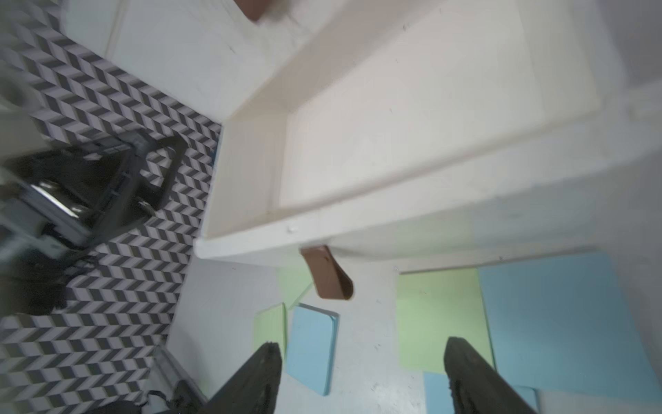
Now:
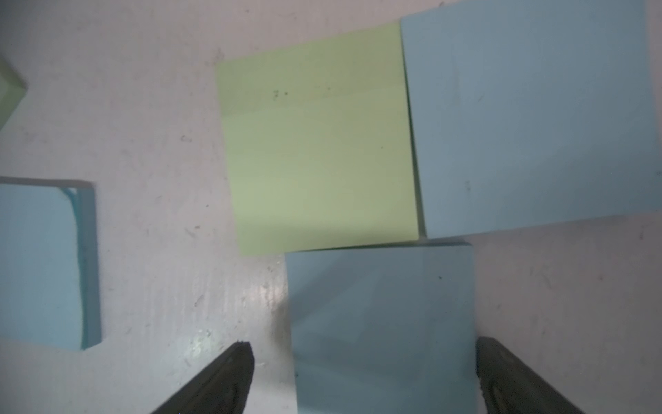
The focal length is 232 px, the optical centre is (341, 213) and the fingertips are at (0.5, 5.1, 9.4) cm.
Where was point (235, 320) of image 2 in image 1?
[392, 402]
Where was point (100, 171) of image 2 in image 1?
[342, 309]
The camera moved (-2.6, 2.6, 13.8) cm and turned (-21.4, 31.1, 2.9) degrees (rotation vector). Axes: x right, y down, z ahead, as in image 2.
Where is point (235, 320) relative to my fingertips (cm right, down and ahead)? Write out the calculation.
In image 1: (392, 402)
Lens distortion: small
Without the rotation = (392, 402) rotated by (21.4, -31.1, -2.9) degrees = (270, 290)
Shift in x = 270 − 235 = 35 px
Pixels from centre = 270 − 341 = -71 px
Depth = (focal length × move right − pixels from centre × move ahead) / shift = (232 × (-2.6) − (-71) × 13.8) / 35 = (-603.2 − (-979.8)) / 35 = 376.6 / 35 = 10.8 cm
Right of the camera ≈ -5.0 cm
Down from the camera ≈ 4.7 cm
From the fingertips = (right, down, depth) − fingertips = (-5.0, 4.7, 10.8) − (0.5, 5.1, 9.4) = (-5.5, -0.4, 1.4) cm
Between the fingers? no
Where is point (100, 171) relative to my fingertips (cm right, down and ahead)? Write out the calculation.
In image 1: (342, 309)
Lens distortion: small
Without the rotation = (342, 309) rotated by (21.4, -31.1, -2.9) degrees = (210, 226)
Shift in x = 210 − 100 = 110 px
Pixels from centre = 210 − 341 = -131 px
Depth = (focal length × move right − pixels from centre × move ahead) / shift = (232 × (-2.6) − (-131) × 13.8) / 110 = (-603.2 − (-1807.8)) / 110 = 1204.6 / 110 = 11.0 cm
Right of the camera = (x − centre x) × depth / focal length = (100 − 341) × 11.0 / 232 = -11.4 cm
Down from the camera = (y − centre y) × depth / focal length = (171 − 213) × 11.0 / 232 = -2.0 cm
From the fingertips = (right, down, depth) − fingertips = (-11.4, -2.0, 11.0) − (0.5, 5.1, 9.4) = (-11.9, -7.1, 1.6) cm
Between the fingers? no
